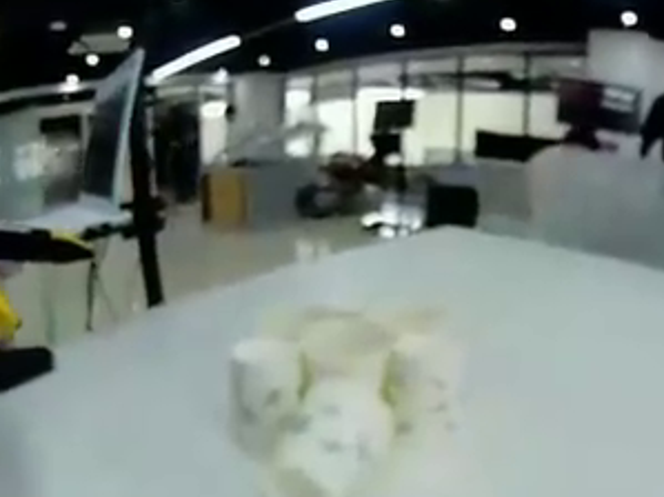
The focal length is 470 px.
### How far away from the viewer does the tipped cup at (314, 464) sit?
0.26 m

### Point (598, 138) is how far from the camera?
2.63 m

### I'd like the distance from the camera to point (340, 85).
5.62 m

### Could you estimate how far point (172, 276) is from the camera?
3.73 m

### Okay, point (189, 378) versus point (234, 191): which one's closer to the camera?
point (189, 378)

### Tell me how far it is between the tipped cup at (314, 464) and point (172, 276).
3.70 m

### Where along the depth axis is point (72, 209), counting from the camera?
0.79 m

